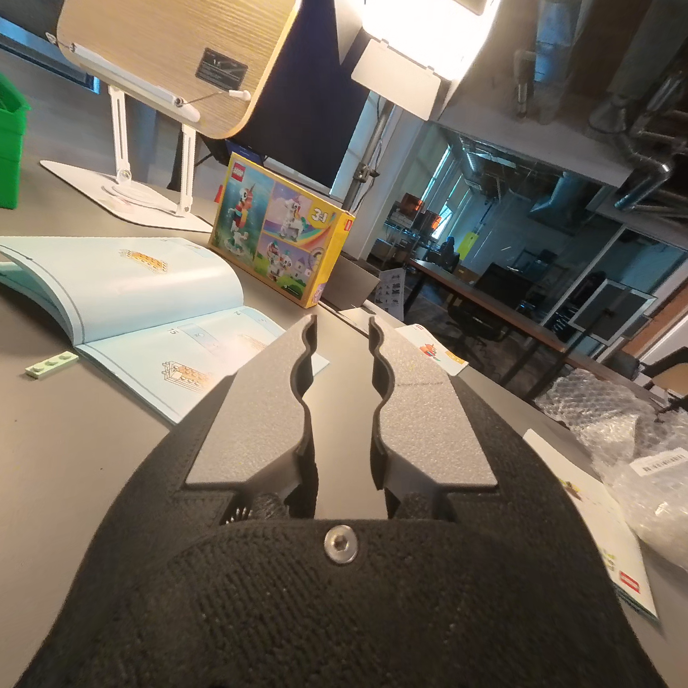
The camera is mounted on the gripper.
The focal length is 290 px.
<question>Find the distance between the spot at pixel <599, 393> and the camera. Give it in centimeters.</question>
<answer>Looks like 42.3 cm.</answer>
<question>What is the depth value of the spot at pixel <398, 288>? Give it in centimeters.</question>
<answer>I'd say 239.8 cm.</answer>
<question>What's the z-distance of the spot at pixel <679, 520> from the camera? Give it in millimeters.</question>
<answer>The camera is 260 mm from the spot at pixel <679, 520>.</answer>
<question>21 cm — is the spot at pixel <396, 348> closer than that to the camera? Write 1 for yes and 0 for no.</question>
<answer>1</answer>
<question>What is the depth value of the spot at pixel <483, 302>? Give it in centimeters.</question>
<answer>About 202.9 cm from the camera.</answer>
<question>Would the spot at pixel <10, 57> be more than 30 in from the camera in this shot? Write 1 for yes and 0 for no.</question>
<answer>1</answer>
